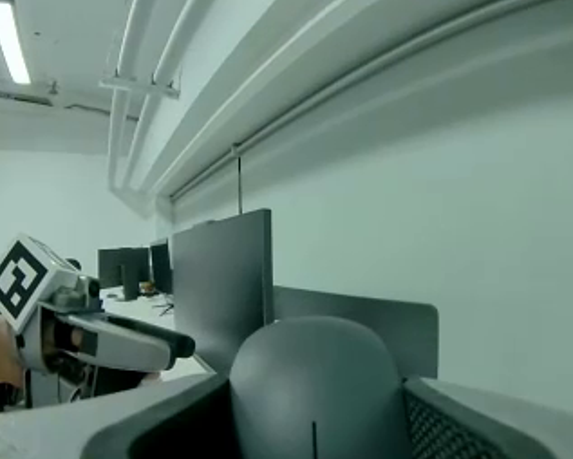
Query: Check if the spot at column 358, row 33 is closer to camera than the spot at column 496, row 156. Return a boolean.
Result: False
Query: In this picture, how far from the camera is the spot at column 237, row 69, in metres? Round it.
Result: Approximately 1.27 metres.
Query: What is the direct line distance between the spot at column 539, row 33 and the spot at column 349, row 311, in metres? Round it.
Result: Approximately 0.89 metres.
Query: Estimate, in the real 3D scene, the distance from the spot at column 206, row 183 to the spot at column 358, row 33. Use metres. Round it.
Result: Approximately 1.76 metres.
